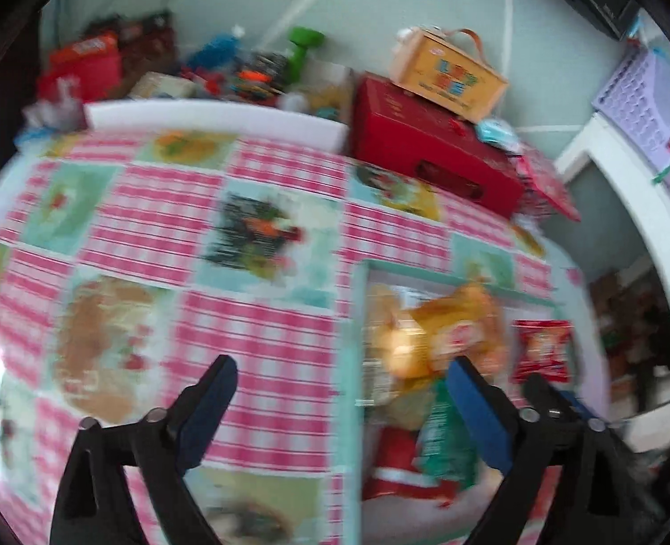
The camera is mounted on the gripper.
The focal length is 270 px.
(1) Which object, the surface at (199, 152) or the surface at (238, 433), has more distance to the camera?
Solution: The surface at (199, 152).
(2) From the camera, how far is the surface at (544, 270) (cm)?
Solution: 33.1 cm.
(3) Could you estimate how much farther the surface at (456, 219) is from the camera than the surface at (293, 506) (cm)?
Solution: 17.5 cm.
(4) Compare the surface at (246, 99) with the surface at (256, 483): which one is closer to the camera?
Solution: The surface at (256, 483).
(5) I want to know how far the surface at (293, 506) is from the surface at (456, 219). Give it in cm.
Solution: 33.6 cm.
